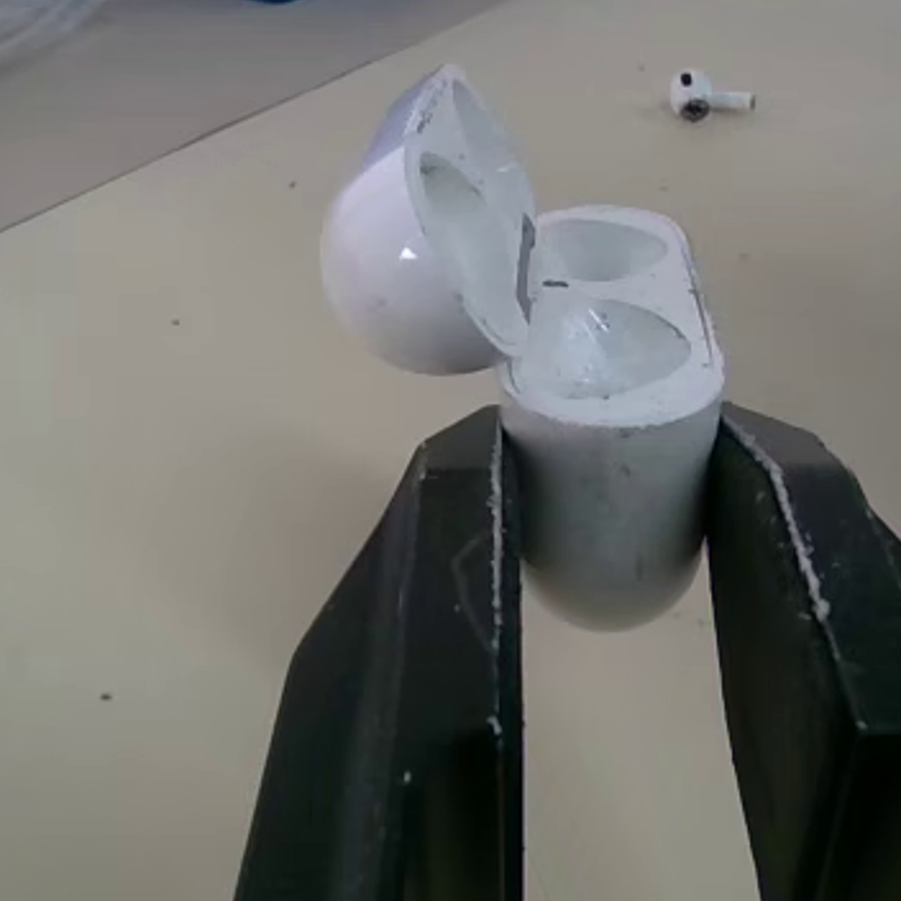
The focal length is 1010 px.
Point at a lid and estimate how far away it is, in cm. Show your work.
Pixel: (467, 177)
Edges: (414, 89), (529, 306)
Apparent size = √((529 − 414)² + (306 − 89)²) = 246 px
True size ≈ 2.2 cm
Depth = focal length × true size / apparent size = 1010 × 2.2 / 246 = 9.0 cm
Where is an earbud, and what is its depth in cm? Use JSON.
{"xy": [694, 95], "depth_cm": 33.3}
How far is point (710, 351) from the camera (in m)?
0.090
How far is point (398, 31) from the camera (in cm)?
40.4
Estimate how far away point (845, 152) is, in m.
0.320
